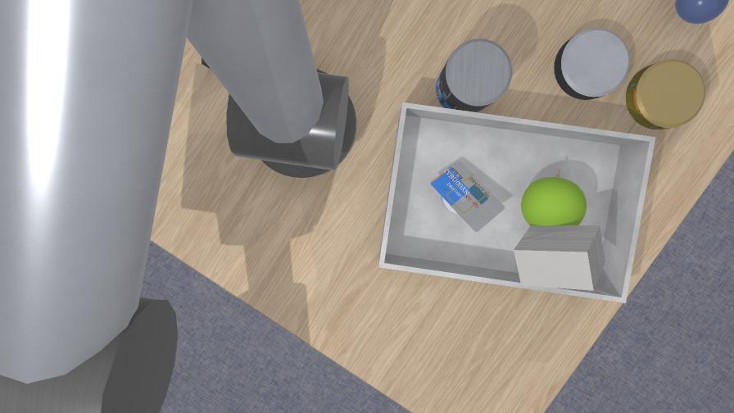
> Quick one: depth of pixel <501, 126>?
636 millimeters
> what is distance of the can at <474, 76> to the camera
550 millimeters
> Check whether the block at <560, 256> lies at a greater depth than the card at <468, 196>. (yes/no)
no
